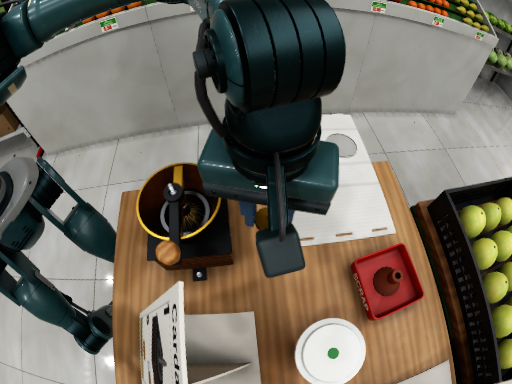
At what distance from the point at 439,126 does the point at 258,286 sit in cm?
215.7

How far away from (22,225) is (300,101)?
2.122 ft

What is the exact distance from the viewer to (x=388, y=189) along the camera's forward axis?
1.620ft

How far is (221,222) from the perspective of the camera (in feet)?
1.225

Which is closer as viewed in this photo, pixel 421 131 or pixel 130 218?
pixel 130 218

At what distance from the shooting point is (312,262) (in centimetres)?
41.9

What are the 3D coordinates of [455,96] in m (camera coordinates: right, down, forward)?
(1.734, -0.830, 1.639)

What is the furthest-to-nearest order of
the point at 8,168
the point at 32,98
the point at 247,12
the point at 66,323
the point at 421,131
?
the point at 421,131 > the point at 32,98 > the point at 66,323 > the point at 8,168 > the point at 247,12

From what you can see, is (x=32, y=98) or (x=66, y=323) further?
(x=32, y=98)

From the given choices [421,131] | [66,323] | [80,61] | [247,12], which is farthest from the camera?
[421,131]

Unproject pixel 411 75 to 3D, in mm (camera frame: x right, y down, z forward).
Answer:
(1117, -837, 1469)

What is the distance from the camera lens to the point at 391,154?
1551mm

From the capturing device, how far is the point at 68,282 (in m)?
1.110

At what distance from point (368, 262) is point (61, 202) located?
5.905ft

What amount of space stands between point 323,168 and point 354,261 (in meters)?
0.268

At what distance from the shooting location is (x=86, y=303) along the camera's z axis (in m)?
1.059

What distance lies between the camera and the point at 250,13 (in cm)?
9.0

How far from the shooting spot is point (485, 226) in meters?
0.390

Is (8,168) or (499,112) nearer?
(8,168)

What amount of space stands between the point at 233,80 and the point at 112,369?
1.384 meters

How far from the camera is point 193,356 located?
335mm

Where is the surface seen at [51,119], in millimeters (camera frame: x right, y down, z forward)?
(-1436, -509, 1343)

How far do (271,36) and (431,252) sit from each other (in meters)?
0.518
